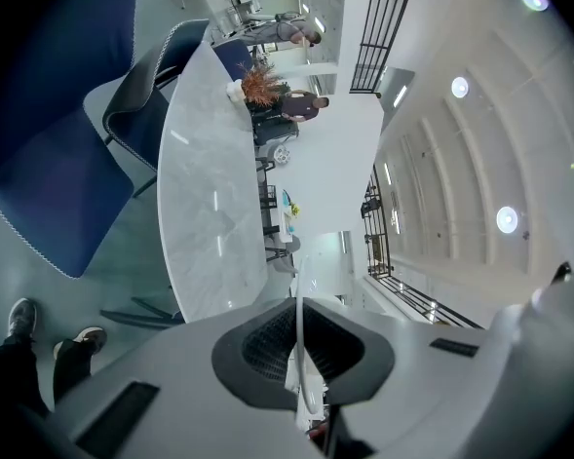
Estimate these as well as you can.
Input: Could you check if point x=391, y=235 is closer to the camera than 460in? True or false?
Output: true
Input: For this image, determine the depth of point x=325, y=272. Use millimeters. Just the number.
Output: 5711
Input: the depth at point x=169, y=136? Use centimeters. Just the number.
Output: 26.5
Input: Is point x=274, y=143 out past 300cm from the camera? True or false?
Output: false
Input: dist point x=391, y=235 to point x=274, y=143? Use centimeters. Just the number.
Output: 765.0
